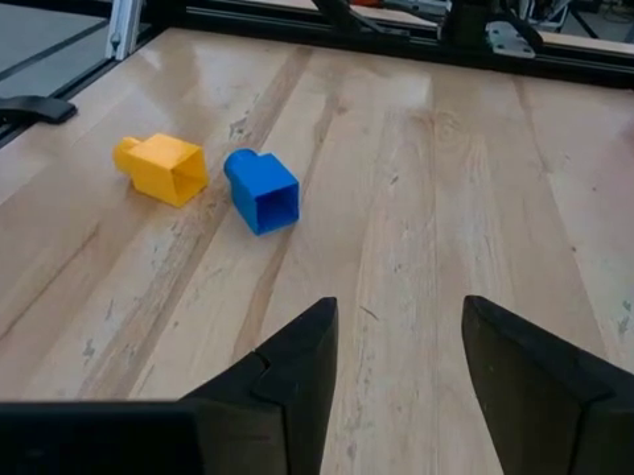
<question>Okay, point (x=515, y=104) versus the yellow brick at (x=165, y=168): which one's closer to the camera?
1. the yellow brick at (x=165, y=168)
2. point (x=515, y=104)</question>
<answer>1. the yellow brick at (x=165, y=168)</answer>
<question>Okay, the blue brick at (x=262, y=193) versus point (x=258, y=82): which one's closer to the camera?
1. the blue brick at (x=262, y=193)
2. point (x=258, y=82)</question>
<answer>1. the blue brick at (x=262, y=193)</answer>
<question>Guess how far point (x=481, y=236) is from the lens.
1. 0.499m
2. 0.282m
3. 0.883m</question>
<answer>2. 0.282m</answer>
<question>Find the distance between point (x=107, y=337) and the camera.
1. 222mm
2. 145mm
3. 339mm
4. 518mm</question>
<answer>1. 222mm</answer>
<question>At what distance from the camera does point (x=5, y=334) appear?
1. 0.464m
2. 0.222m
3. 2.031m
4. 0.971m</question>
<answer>2. 0.222m</answer>
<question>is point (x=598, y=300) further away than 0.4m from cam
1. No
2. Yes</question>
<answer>1. No</answer>
